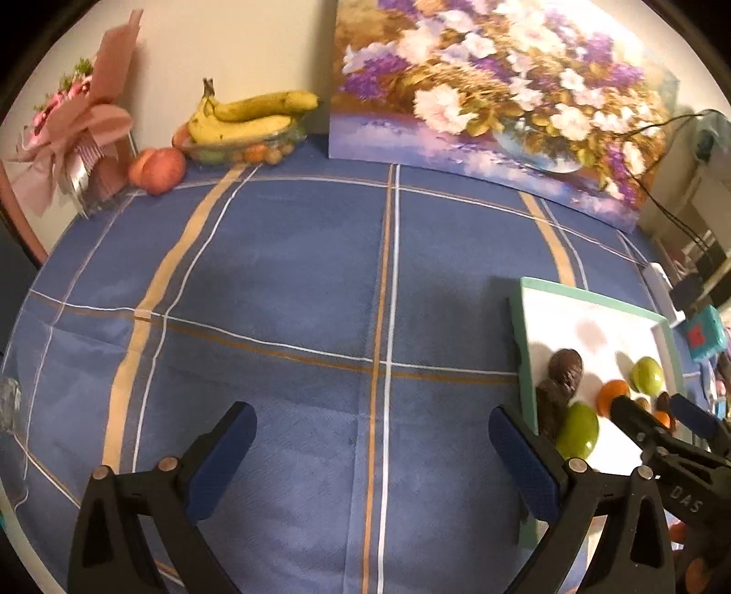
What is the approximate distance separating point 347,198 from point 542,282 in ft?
0.743

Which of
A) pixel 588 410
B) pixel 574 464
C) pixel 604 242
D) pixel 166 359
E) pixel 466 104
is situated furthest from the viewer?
pixel 604 242

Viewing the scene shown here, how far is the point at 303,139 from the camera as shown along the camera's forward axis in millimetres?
353

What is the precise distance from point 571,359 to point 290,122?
17.11 inches

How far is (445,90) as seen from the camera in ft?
0.860

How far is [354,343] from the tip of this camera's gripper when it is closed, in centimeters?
8.6

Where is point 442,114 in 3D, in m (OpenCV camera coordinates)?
(0.097, -0.275, 0.288)

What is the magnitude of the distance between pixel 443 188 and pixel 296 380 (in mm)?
293

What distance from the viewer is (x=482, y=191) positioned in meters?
0.336

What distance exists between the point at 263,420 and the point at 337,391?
5.8 cm

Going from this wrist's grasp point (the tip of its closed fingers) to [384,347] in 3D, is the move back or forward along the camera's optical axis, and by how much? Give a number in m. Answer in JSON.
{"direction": "forward", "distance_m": 0.083}

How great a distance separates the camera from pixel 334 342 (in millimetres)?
212

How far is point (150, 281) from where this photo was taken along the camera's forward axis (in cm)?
22.6

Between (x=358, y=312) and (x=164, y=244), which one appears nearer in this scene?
(x=358, y=312)

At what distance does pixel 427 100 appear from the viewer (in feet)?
0.908

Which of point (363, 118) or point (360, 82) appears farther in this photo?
point (363, 118)

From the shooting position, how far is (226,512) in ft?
0.462

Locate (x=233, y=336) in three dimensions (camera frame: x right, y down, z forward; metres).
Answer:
(-0.110, 0.012, 0.208)

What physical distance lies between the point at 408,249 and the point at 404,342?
0.099m

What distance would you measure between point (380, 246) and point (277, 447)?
0.650 feet

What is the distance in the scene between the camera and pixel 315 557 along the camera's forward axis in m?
0.133

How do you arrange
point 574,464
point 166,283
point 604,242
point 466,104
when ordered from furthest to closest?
1. point 604,242
2. point 466,104
3. point 166,283
4. point 574,464

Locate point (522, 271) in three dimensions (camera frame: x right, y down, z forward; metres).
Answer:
(0.162, -0.053, 0.261)

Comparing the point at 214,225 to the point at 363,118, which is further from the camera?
the point at 363,118

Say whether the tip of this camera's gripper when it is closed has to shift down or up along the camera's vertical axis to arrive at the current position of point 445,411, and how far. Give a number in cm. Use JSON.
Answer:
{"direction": "down", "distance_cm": 3.1}

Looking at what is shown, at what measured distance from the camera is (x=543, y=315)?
0.239 metres

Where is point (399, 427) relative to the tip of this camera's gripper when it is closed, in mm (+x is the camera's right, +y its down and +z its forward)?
(21, 39, 54)
